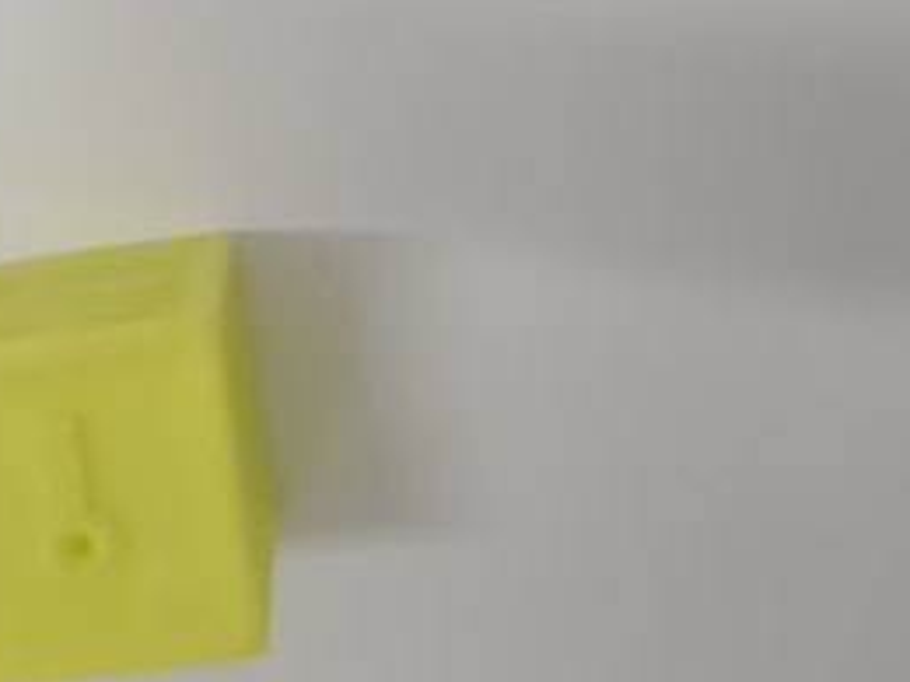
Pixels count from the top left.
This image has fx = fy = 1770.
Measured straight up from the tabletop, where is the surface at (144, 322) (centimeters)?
4.6 cm
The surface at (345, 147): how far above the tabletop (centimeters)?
0.0 cm
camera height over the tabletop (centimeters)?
29.3 cm
